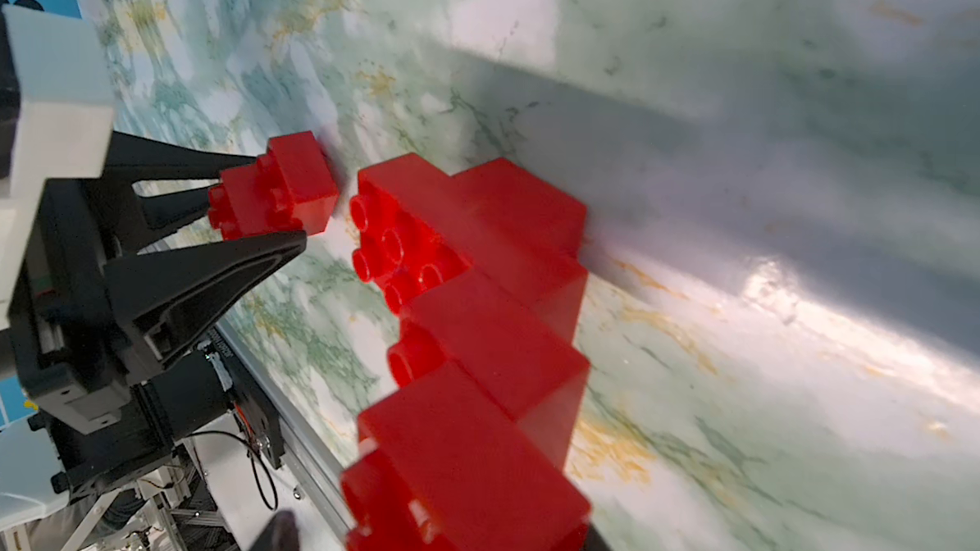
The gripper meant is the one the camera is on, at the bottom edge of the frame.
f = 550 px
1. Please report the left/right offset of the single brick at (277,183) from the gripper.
57 mm to the left
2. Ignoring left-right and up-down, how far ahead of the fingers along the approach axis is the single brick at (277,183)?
146 mm
